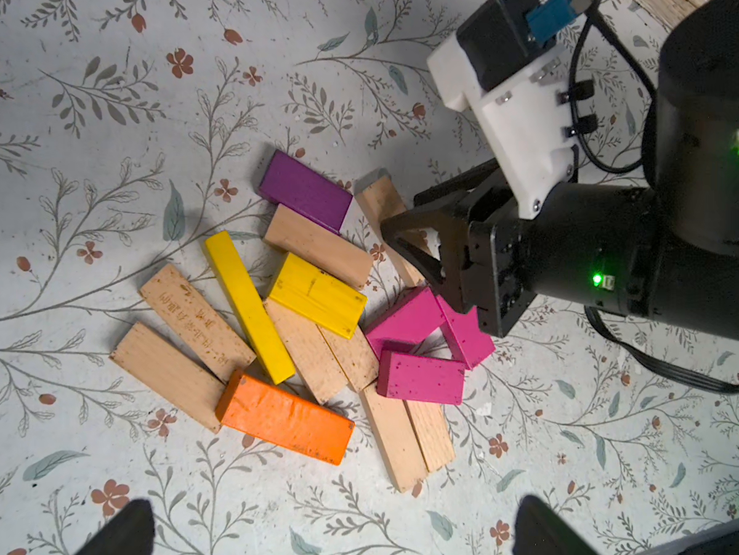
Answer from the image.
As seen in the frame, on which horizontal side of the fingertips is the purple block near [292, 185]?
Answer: Left
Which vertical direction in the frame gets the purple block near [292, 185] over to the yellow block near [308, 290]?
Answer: Down
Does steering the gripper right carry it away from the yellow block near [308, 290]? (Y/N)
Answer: Y
